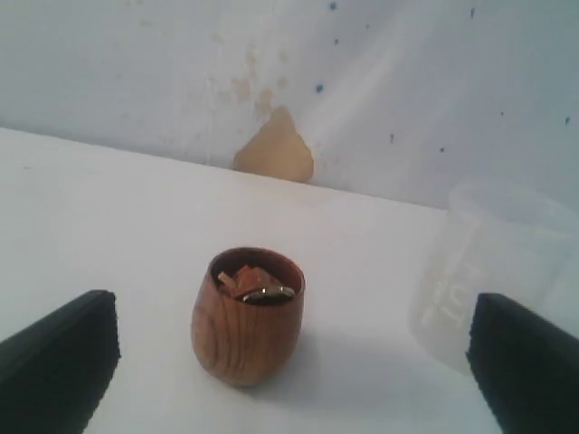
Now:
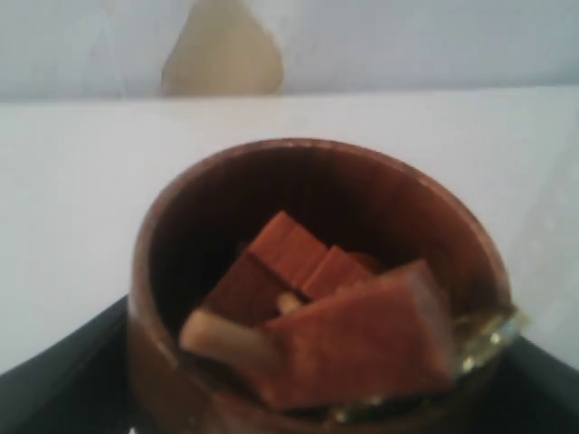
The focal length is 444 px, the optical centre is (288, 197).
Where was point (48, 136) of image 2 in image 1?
[160, 177]
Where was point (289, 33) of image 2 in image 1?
[322, 149]
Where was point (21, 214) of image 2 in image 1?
[141, 215]
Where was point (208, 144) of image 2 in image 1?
[254, 204]
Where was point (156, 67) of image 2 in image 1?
[233, 151]
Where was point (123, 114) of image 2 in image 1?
[205, 175]
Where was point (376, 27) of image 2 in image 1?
[379, 158]
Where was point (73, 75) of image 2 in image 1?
[182, 145]
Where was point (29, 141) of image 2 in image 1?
[149, 178]
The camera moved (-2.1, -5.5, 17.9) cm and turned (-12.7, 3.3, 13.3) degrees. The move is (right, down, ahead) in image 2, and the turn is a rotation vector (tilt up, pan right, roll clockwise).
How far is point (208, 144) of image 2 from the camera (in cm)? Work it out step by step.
In image 1: (254, 204)
Lens distortion: small
With the camera's turn undone = (254, 204) rotated by (12.7, -3.3, -13.3) degrees = (218, 116)
Shift in y = 116 − 144 = -28 px
Pixels from centre = 116 − 197 = -81 px
Depth = (focal length × move down − pixels from centre × move ahead) / shift = (444 × (-5.5) − (-81) × 17.9) / (-28) = (-2442 − (-1449.9)) / (-28) = -992.1 / (-28) = 35.4 cm
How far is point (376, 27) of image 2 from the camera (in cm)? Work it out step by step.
In image 1: (379, 158)
Lens distortion: small
With the camera's turn undone = (379, 158) rotated by (12.7, -3.3, -13.3) degrees = (333, 39)
Shift in x = 333 − 376 = -43 px
Pixels from centre = 333 − 288 = 45 px
Depth = (focal length × move right − pixels from centre × move ahead) / shift = (444 × (-2.1) − 45 × 17.9) / (-43) = (-932.4 − 805.5) / (-43) = -1737.9 / (-43) = 40.4 cm
